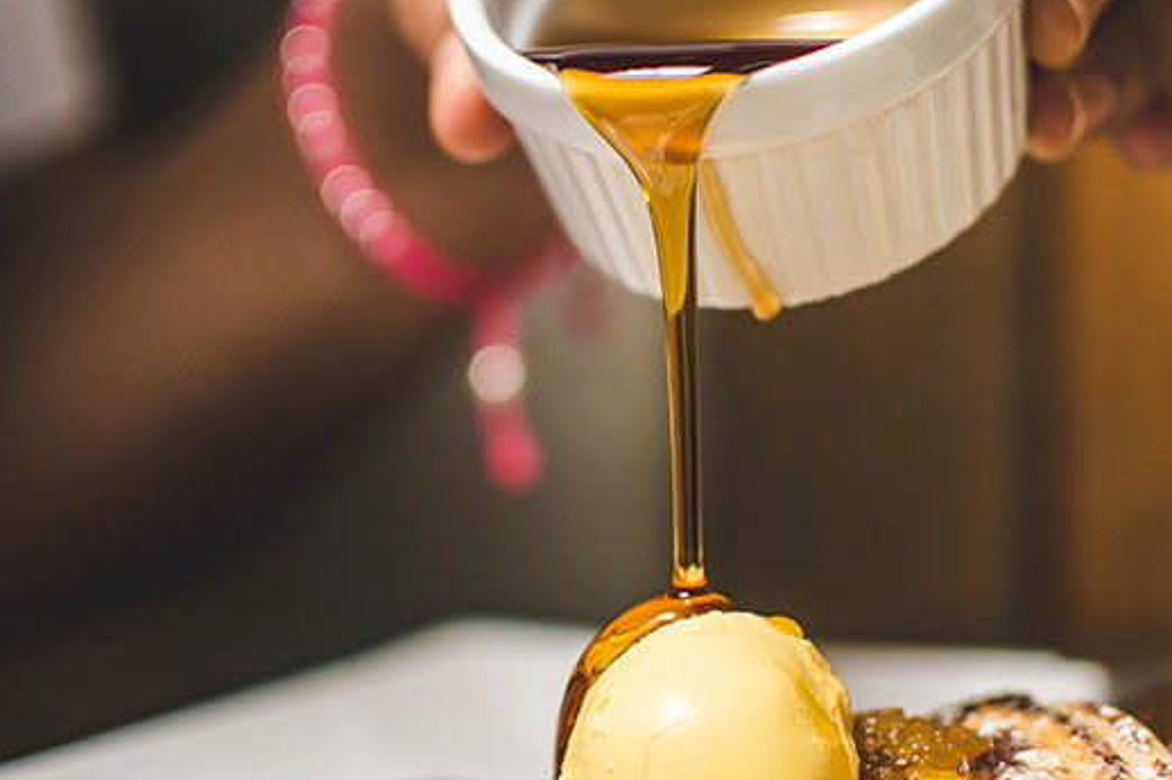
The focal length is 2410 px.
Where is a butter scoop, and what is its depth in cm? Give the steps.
Position in the image: (716, 731)
Opposite edges: (571, 735), (851, 726)
Size in the image = sqrt((851 - 571)**2 + (735 - 726)**2) = 280 px
True size ~ 2.9 cm
Depth = focal length * true size / size in the image = 2410 * 2.9 / 280 = 25.0 cm
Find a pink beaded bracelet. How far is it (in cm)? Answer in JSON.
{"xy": [399, 234], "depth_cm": 38.1}
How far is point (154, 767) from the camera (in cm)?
34.7
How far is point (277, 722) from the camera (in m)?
0.369
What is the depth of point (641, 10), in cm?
28.6
